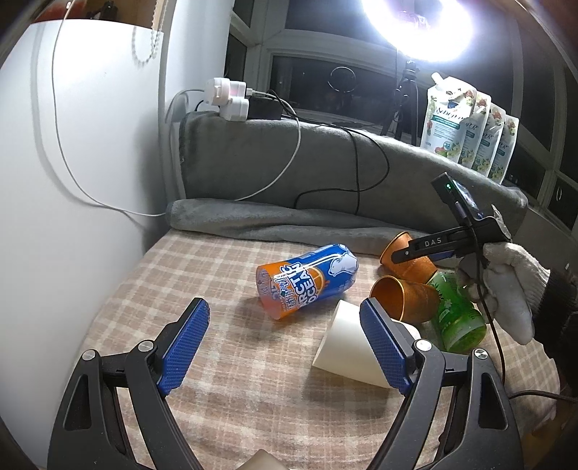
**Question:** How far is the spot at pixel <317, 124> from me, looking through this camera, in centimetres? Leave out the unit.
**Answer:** 33.8

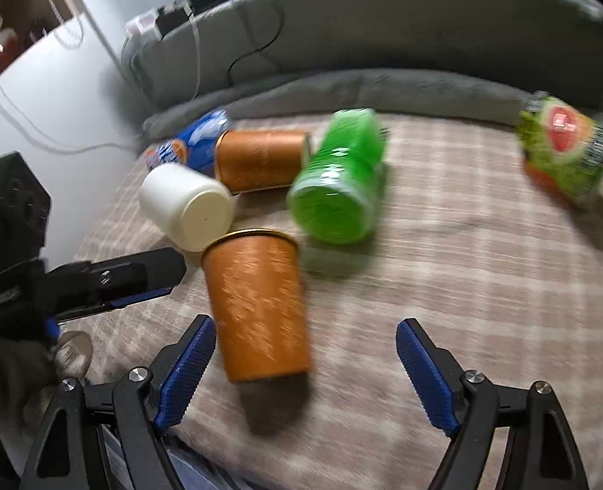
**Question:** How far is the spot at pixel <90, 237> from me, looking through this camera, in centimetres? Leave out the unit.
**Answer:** 37.7

